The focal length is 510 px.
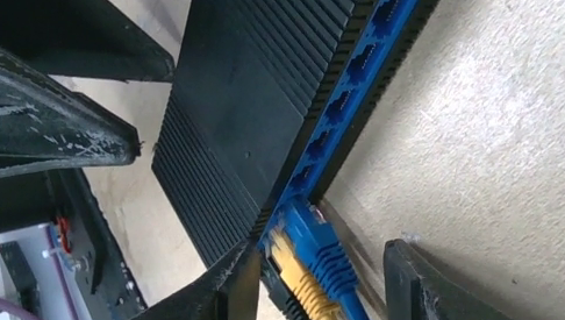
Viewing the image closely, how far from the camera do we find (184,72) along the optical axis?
182 millimetres

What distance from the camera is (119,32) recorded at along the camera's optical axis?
21.1cm

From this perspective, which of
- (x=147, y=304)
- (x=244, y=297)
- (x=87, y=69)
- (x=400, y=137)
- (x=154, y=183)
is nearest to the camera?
(x=244, y=297)

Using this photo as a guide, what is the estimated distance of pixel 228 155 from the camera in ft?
0.546

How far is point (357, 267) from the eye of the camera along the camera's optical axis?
16.5 centimetres

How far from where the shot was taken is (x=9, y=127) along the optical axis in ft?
0.571

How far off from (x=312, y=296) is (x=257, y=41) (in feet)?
0.259

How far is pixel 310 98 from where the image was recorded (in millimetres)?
129

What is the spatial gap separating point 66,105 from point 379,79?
0.099m

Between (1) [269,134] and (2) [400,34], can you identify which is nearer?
(2) [400,34]

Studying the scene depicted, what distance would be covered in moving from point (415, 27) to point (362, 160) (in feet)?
0.145

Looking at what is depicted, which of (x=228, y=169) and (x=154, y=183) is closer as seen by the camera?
(x=228, y=169)

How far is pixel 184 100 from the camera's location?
7.32 inches

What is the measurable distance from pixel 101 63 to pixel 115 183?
0.512ft

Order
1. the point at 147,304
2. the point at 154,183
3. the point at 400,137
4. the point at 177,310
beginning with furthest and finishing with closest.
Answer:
the point at 147,304
the point at 154,183
the point at 400,137
the point at 177,310

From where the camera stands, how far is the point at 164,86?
0.860ft

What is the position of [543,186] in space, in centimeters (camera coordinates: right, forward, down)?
(5.9, 10.8, 0.6)

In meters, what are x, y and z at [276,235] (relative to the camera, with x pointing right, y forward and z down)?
(-0.002, 0.165, 0.025)

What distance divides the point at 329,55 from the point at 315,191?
55 mm

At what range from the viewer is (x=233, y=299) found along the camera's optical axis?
102mm

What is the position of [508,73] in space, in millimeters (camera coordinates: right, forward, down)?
(51, 111, -19)

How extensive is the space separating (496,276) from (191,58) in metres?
0.119

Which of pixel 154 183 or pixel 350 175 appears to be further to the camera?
pixel 154 183
